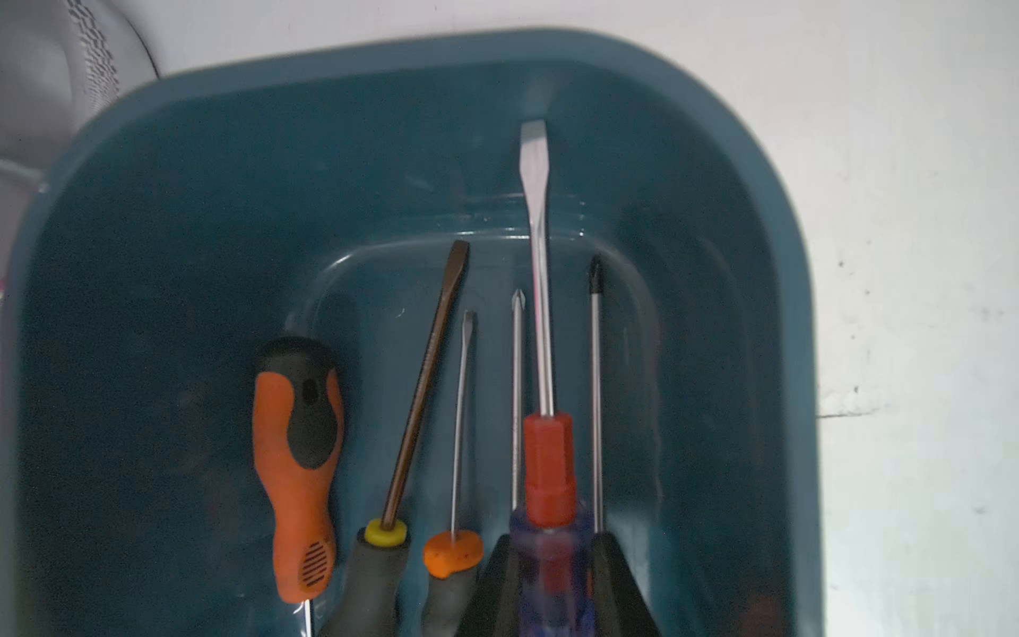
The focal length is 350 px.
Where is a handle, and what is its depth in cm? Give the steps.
Location: (299, 407)
Edge pixels: (296, 337), (302, 601)
Span in pixels = sqrt((302 - 296)**2 + (601 - 337)**2) = 264 px
True span ~ 8.5 cm
Distance from the camera = focal length * true span / span in pixels = 350 * 8.5 / 264 = 11.3 cm
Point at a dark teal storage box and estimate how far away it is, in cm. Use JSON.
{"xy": [263, 200], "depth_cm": 10.0}
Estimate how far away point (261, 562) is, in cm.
12.8
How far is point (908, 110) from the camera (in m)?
0.118
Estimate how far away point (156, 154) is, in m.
0.079
